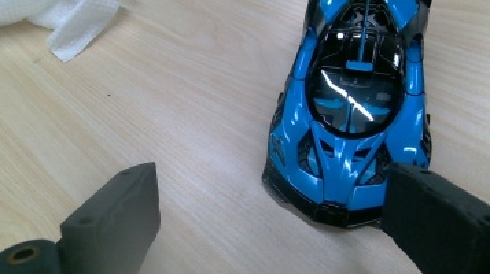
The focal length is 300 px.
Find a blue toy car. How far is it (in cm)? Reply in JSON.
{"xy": [349, 123], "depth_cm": 13.0}
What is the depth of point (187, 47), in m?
0.21
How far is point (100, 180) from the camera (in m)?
0.15
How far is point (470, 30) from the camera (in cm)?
18.8
